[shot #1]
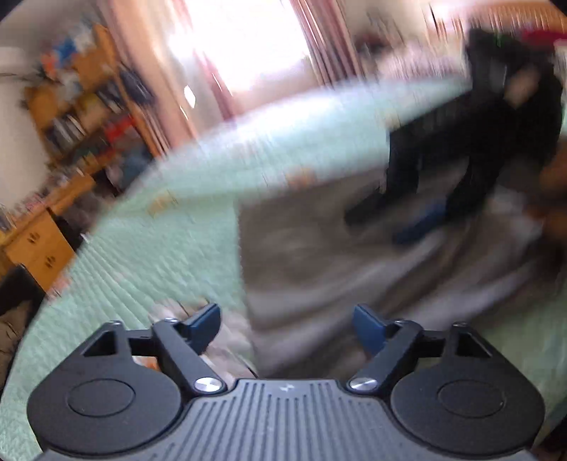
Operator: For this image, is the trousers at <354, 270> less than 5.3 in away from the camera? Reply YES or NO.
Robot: NO
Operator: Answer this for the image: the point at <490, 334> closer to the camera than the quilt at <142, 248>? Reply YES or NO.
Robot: YES
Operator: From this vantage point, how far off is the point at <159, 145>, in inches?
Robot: 80.1 in
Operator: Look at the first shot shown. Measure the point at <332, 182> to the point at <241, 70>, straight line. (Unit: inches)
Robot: 96.4 in
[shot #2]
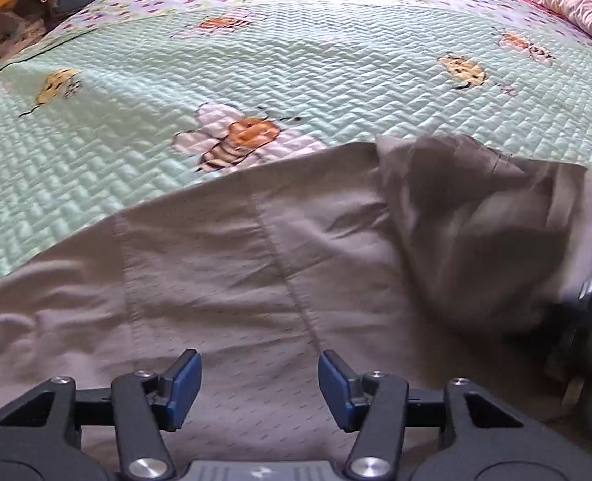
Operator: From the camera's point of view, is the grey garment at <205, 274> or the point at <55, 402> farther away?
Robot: The grey garment at <205, 274>
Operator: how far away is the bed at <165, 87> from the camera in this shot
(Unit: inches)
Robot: 16.3 in
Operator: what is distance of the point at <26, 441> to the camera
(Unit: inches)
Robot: 2.1 in
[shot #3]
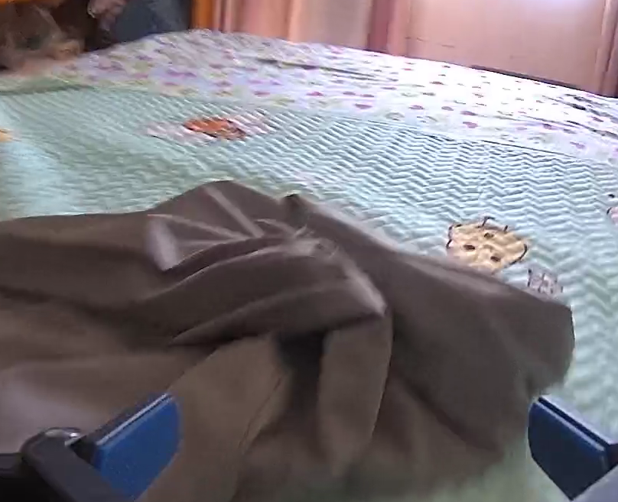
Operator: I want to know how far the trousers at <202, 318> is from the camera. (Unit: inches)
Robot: 11.1 in
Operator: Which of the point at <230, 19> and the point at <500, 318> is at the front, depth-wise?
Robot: The point at <500, 318>
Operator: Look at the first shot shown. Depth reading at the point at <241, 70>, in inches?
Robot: 82.2 in
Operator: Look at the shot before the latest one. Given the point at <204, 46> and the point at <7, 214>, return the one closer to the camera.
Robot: The point at <7, 214>
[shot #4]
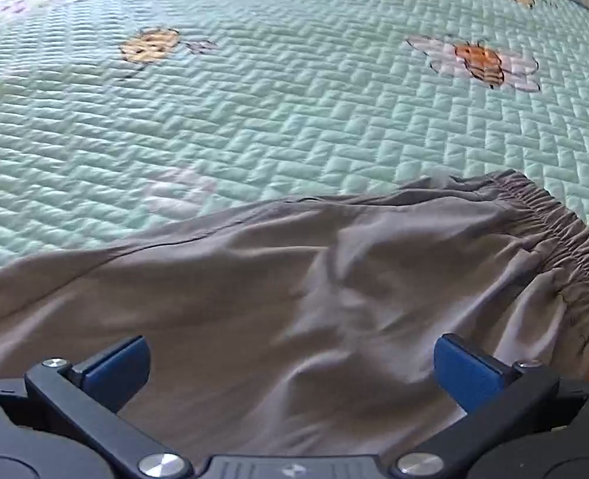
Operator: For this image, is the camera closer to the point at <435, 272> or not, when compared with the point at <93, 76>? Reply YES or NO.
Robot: YES
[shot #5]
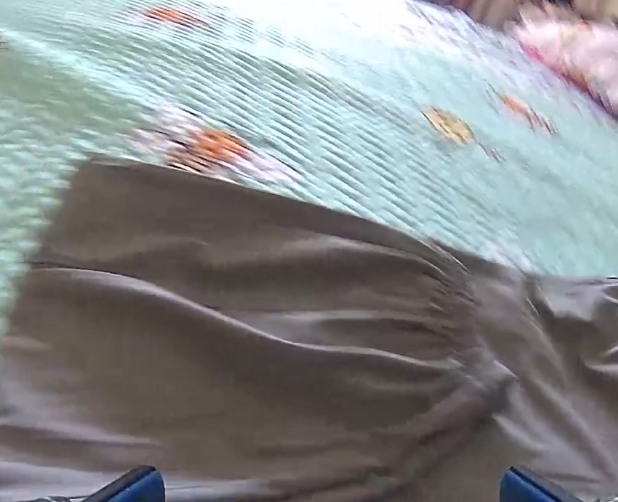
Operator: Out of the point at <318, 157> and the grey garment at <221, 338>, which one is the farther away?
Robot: The point at <318, 157>
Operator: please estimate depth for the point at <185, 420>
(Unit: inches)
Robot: 8.5 in
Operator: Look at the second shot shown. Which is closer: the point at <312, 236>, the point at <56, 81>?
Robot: The point at <312, 236>
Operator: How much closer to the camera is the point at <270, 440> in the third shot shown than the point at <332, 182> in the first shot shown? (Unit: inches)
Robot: 2.1 in
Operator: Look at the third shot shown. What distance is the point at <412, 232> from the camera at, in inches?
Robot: 19.0 in
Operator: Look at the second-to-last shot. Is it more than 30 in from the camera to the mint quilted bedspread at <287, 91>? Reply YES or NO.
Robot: NO
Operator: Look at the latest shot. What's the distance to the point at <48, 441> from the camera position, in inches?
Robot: 7.5 in
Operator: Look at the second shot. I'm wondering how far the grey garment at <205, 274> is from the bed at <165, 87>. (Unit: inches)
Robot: 11.7 in
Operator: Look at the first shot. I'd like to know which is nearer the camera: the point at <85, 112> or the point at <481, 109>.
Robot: The point at <481, 109>
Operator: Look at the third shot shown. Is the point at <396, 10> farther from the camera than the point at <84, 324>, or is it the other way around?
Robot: The point at <396, 10>
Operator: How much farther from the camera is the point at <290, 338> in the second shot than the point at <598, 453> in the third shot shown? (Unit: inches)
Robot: 4.3 in
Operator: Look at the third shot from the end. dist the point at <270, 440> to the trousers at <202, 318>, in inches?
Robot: 2.9 in
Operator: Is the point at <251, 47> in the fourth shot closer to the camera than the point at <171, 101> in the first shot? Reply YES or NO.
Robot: YES
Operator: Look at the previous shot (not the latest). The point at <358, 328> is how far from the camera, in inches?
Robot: 7.5 in
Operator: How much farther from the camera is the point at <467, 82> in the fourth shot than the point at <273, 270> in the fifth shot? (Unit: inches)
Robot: 3.5 in
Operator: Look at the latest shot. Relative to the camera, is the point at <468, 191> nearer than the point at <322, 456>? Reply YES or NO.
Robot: NO
